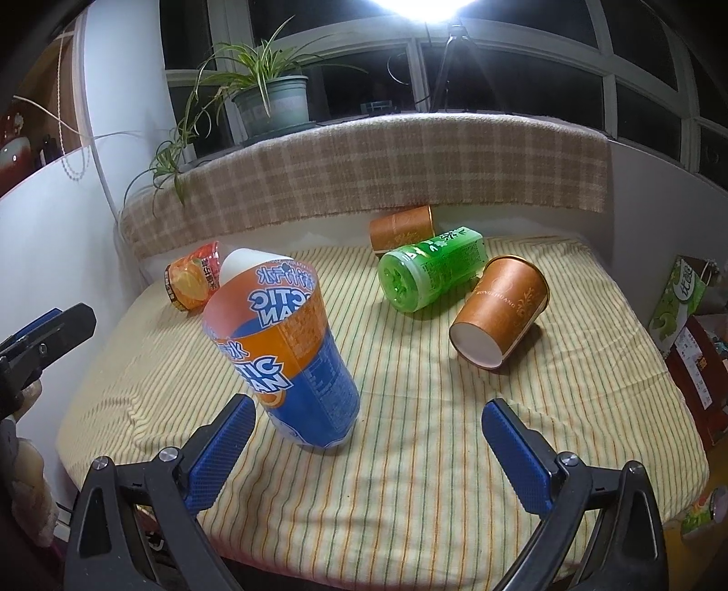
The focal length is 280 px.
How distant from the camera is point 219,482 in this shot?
71 millimetres

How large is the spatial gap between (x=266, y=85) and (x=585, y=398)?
2.001ft

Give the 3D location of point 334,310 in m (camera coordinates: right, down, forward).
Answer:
(-0.036, -0.006, 0.320)

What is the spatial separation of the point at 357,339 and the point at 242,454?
156 millimetres

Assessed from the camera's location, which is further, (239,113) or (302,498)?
(239,113)

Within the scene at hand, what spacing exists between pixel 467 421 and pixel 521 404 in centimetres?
4.6

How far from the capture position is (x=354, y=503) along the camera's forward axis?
0.16m

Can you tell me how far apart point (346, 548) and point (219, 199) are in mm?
487

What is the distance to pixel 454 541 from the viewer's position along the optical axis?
125mm

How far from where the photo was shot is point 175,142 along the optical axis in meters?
0.31

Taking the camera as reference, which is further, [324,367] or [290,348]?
[324,367]

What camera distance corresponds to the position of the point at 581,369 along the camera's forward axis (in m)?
0.20

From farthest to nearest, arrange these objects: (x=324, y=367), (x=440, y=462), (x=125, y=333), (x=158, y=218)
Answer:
(x=158, y=218) → (x=125, y=333) → (x=440, y=462) → (x=324, y=367)

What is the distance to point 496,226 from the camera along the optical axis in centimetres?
38.0

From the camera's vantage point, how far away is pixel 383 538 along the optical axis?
0.14 meters

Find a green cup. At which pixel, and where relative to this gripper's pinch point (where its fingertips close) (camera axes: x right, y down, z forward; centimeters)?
[430,273], offset (6.0, -7.7, 13.1)

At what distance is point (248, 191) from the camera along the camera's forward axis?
382 millimetres

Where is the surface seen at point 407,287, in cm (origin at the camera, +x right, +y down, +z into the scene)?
(4.0, -2.7, 26.6)

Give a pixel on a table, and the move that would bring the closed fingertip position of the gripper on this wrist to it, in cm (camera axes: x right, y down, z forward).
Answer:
(410, 477), offset (2.9, 7.3, 3.7)
